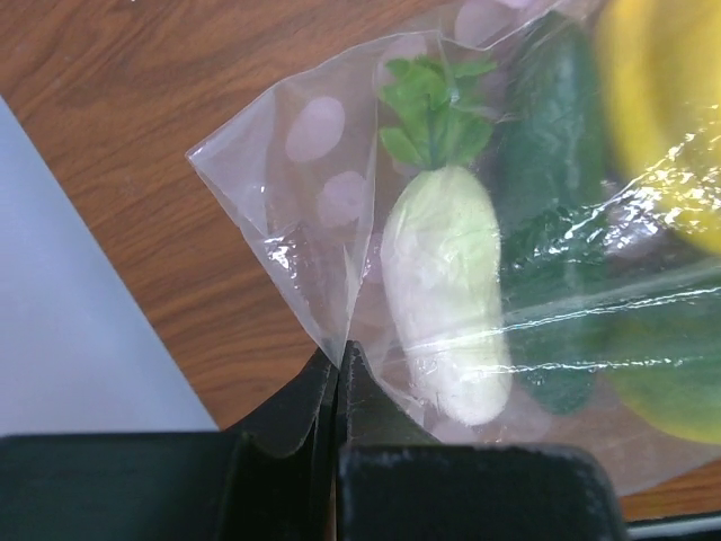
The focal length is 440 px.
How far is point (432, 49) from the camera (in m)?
0.190
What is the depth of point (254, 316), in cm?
26.6
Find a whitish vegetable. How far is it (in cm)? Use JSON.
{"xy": [442, 242], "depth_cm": 18.6}
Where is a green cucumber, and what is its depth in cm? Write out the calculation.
Pixel: (552, 220)
Opposite edges: (498, 213), (602, 212)
Size in pixels = √((602 − 498)² + (213 − 212)²) = 104 px
Real size ≈ 4.6 cm
Depth = focal length × real size / size in pixels = 440 × 4.6 / 104 = 19.5 cm
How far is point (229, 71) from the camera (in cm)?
21.1
